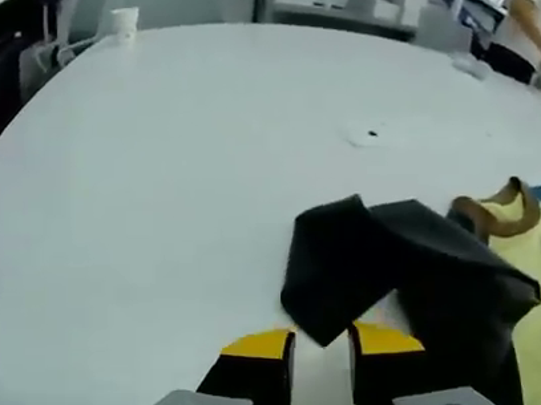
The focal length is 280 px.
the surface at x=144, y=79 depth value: 34.3 cm
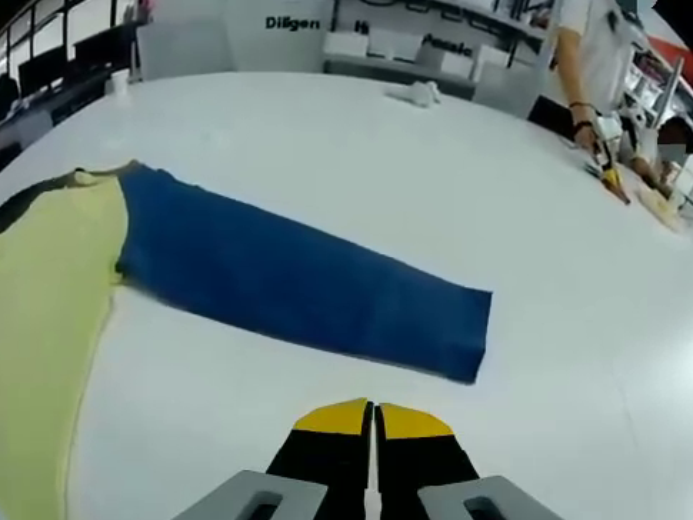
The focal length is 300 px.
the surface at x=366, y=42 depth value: 157.8 cm
